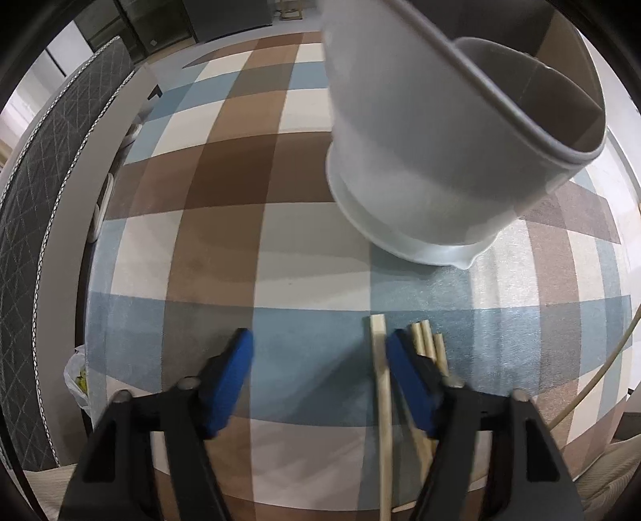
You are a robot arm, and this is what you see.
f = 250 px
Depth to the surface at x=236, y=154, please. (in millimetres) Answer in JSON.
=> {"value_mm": 158}
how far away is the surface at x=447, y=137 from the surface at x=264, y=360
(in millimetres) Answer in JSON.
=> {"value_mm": 124}
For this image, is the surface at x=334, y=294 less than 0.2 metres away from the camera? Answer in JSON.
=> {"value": true}
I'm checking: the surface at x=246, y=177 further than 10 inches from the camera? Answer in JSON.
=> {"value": false}
